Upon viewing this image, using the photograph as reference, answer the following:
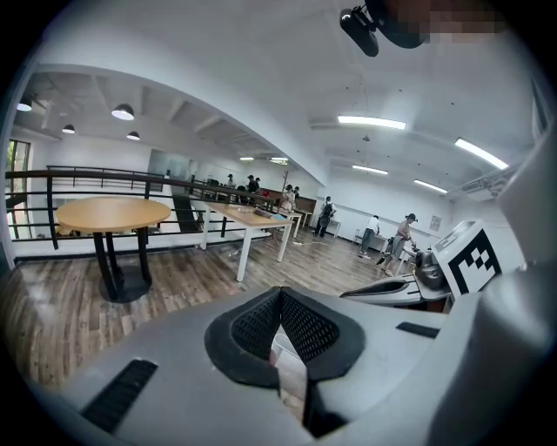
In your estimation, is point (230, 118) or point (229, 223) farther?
point (229, 223)

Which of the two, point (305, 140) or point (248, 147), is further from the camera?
point (248, 147)

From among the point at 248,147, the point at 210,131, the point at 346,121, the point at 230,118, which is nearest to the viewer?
the point at 230,118

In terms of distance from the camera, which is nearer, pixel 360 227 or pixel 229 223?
pixel 229 223

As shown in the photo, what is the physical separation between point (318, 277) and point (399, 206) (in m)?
4.924

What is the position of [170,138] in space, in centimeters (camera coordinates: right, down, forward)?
(-482.0, -373.1, 422.3)

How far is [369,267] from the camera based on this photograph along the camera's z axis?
290.5 cm

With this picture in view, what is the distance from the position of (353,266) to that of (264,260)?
2114mm

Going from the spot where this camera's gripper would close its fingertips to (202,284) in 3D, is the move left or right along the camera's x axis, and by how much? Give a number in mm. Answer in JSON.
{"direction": "left", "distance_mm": 822}

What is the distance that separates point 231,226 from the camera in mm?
2702

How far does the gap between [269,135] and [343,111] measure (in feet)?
5.940

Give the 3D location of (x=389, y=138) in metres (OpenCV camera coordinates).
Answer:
(2.871, -2.177, 2.485)

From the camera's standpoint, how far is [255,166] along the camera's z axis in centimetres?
658.5

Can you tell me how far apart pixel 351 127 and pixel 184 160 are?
7.042m

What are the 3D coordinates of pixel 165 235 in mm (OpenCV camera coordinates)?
(-1750, 206, 1659)

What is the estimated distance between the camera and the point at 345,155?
4.319 meters

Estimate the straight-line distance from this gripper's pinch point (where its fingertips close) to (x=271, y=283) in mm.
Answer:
1642

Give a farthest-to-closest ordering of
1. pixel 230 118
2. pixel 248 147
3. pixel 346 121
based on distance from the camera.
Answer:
1. pixel 248 147
2. pixel 346 121
3. pixel 230 118

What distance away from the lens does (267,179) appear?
6154mm

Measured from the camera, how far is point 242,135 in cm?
467.5

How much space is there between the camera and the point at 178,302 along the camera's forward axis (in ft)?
2.885

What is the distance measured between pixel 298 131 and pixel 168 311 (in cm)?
413.6

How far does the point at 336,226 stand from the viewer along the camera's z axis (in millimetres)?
5573

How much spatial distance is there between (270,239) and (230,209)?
64.25 inches

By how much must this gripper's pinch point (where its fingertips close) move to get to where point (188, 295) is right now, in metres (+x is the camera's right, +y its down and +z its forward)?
(-0.860, 0.637, 0.887)

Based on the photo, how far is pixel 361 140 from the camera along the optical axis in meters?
3.103

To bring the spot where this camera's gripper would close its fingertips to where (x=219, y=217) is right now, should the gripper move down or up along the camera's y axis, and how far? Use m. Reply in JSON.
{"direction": "up", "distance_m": 0.157}
